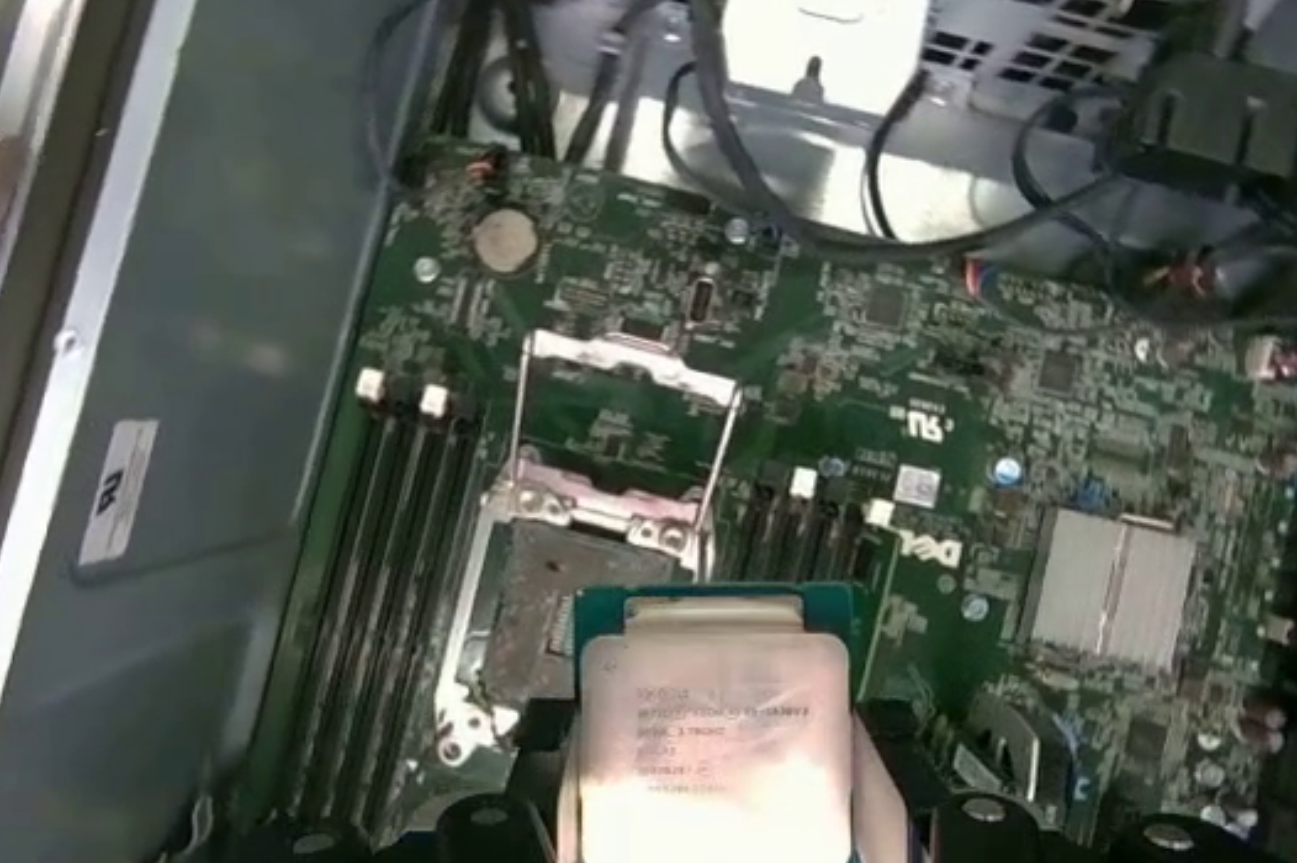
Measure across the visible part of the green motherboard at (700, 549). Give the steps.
True size ≈ 30.1 cm
Endpoints: (321, 474), (1259, 661)
Size in pixels = √((1259 − 321)² + (661 − 474)²) = 956 px
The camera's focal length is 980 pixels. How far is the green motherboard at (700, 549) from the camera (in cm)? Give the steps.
Distance = focal length × true size ÷ size in pixels = 980 × 30.1 ÷ 956 = 30.9 cm
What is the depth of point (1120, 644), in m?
0.295
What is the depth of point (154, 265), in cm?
18.3
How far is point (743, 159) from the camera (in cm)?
26.4
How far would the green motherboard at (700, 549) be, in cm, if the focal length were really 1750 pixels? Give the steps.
Distance = focal length × true size ÷ size in pixels = 1750 × 30.1 ÷ 956 = 55.1 cm
